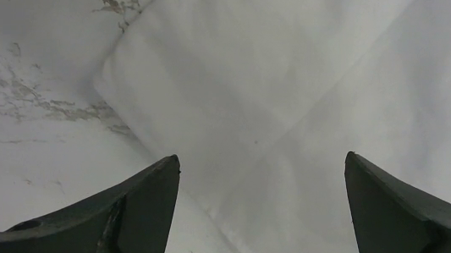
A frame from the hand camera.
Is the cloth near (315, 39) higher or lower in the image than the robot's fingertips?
higher
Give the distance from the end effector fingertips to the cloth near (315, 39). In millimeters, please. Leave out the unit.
78
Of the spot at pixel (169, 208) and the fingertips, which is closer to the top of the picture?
the fingertips
